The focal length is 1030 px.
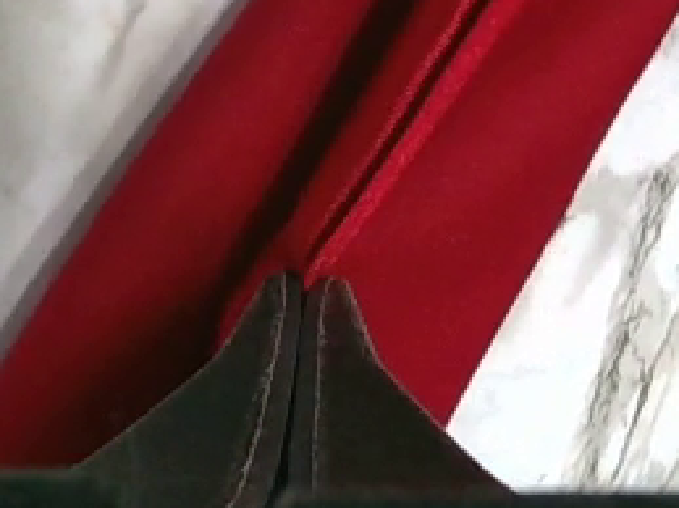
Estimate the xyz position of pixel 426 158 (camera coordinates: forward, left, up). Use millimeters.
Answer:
(175, -15, 17)

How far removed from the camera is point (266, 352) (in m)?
0.112

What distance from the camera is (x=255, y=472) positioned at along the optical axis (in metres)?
0.081

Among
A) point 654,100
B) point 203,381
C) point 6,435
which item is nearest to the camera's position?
point 203,381

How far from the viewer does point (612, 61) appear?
0.202 meters

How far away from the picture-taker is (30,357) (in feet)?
0.480

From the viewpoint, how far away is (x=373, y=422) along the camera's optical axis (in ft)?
0.300

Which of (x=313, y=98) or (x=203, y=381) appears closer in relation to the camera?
(x=203, y=381)

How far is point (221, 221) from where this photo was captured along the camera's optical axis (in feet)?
0.510

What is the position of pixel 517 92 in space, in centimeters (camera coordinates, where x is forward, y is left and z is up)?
(18.5, -3.2, 2.9)

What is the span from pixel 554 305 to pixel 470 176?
63 millimetres

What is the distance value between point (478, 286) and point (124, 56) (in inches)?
3.36

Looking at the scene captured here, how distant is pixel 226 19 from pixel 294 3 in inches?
0.42

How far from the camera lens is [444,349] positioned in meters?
0.198

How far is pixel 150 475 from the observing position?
0.080m

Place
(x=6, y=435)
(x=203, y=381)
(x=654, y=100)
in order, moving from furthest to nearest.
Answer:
(x=654, y=100) > (x=6, y=435) > (x=203, y=381)

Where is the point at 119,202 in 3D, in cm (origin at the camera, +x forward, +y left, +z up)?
(14.8, 3.2, 0.8)

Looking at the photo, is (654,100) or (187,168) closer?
(187,168)

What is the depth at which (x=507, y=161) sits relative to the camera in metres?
0.190

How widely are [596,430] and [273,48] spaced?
6.12 inches

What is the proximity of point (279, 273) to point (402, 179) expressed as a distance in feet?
0.120
